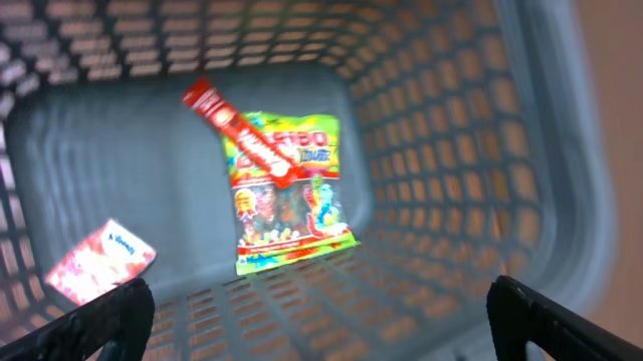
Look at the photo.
how far left or right do the fingers have to go to be in line with the basket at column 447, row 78
(in cm) -> 11 cm to the right.
Distance from the jaw tips to the basket along the approach axis? (in cm) -> 24 cm.
